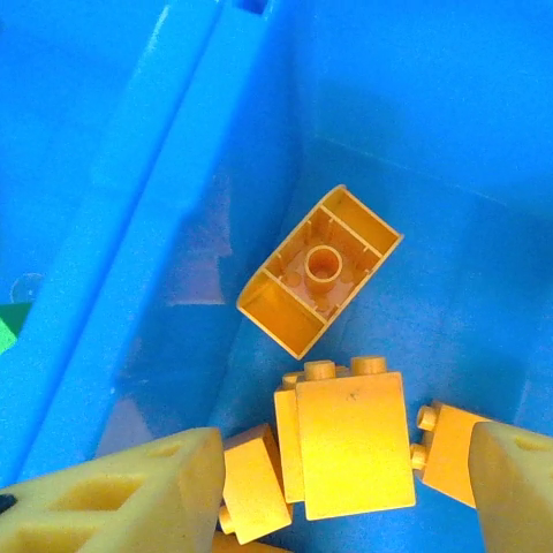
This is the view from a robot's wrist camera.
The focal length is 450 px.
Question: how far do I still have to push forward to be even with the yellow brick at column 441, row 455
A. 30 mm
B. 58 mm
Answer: B

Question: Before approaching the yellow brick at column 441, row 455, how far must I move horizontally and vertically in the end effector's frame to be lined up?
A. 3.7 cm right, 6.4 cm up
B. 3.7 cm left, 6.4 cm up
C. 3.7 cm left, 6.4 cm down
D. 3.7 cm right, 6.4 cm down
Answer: D

